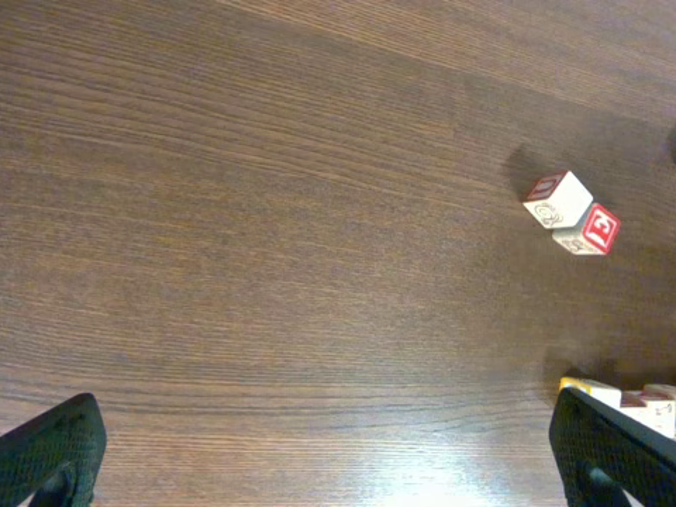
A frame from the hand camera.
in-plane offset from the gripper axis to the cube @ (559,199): right 17.0cm, then down 3.9cm
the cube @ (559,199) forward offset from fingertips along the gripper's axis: 25.0cm
